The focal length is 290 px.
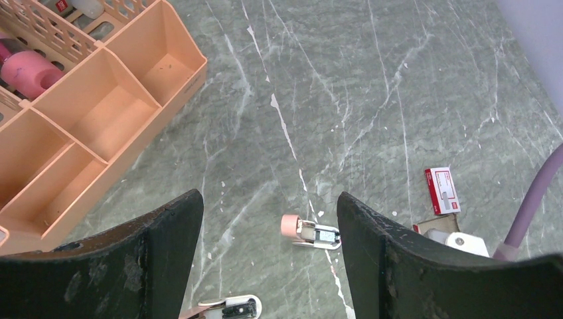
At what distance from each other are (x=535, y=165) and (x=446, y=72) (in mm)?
232

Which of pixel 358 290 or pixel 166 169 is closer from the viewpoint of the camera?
pixel 358 290

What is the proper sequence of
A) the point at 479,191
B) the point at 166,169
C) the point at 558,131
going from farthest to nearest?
the point at 558,131, the point at 479,191, the point at 166,169

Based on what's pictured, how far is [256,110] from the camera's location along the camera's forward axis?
38.8 cm

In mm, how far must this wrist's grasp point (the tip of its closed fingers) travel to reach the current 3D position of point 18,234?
204

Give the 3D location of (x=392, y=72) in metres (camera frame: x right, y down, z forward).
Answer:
(0.190, -0.150, 0.484)

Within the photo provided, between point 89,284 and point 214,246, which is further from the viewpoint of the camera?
point 214,246

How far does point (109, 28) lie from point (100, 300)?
397mm

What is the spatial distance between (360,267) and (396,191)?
13.21 inches

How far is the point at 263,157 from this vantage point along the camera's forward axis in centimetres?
37.0

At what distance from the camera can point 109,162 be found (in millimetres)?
276

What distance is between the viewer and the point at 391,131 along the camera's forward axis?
443 millimetres

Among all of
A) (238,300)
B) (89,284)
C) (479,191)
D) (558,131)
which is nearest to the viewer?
(89,284)

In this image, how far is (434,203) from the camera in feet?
1.377

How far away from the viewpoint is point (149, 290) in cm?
8.9

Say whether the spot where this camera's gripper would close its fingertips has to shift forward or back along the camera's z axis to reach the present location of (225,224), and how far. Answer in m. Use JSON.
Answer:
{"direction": "forward", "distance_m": 0.182}

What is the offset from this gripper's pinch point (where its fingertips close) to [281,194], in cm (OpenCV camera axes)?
(0.7, 2.4, 21.2)

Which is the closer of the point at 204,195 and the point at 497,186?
the point at 204,195

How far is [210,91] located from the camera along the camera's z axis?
37.8 centimetres

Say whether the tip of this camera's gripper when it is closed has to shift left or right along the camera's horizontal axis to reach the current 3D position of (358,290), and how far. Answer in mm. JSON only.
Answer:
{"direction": "right", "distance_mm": 35}

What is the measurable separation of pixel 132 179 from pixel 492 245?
1.680ft

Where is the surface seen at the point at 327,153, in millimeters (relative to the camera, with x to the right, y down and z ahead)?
(65, -10, 398)

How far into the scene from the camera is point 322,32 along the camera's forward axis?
467 mm

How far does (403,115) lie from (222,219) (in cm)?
32.7

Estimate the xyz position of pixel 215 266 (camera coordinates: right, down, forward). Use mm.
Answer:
(-72, 116, 314)

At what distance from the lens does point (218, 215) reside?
13.07 inches

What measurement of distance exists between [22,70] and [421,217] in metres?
0.503
